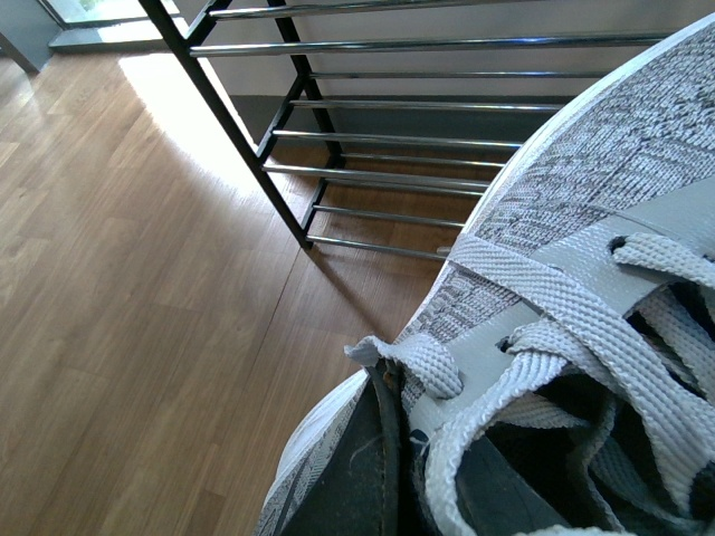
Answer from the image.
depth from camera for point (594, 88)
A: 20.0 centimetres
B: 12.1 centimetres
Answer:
B
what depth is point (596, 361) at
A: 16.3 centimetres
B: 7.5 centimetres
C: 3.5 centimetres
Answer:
B
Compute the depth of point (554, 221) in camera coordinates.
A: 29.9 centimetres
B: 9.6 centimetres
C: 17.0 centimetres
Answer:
B
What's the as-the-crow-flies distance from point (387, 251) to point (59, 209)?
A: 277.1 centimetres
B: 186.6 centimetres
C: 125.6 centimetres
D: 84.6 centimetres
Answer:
D
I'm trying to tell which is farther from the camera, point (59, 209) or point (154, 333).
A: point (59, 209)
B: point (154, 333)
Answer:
A
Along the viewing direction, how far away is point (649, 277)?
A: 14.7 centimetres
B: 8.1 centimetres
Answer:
B
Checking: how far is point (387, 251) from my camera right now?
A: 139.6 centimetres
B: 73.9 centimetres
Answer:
B
